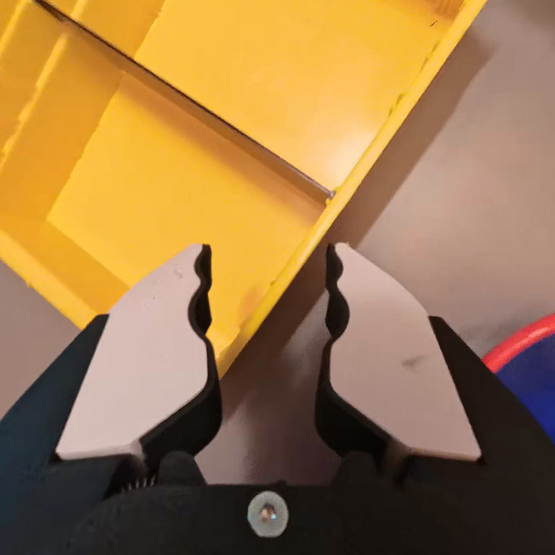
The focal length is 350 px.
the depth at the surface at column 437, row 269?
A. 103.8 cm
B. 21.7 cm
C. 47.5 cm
B.
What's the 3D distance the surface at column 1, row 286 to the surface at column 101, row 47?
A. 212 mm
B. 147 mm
A.
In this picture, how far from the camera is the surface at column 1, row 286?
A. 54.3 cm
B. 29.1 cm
B.
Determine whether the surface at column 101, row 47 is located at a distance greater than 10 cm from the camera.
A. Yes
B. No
A.
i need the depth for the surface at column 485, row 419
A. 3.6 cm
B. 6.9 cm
B.
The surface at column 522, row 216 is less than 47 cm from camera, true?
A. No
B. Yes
B.
